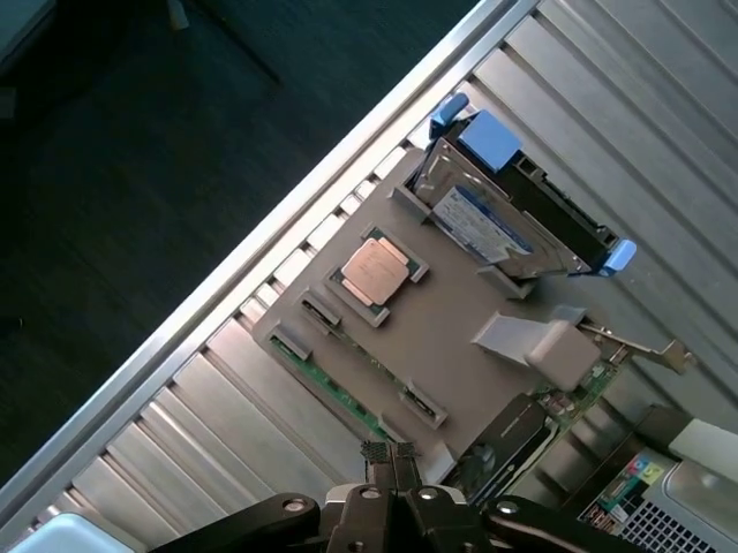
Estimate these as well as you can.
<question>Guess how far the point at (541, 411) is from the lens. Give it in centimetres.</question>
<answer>About 30.5 centimetres</answer>
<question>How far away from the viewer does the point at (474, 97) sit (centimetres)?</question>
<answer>About 38.6 centimetres</answer>
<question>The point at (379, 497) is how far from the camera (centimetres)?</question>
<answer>About 10.5 centimetres</answer>
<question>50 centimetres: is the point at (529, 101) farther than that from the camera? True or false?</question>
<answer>False</answer>
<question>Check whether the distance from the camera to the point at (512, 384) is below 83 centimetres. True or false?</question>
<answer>True</answer>
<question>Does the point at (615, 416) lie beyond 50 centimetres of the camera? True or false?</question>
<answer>False</answer>
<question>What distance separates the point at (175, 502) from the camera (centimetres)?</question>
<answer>About 37.1 centimetres</answer>
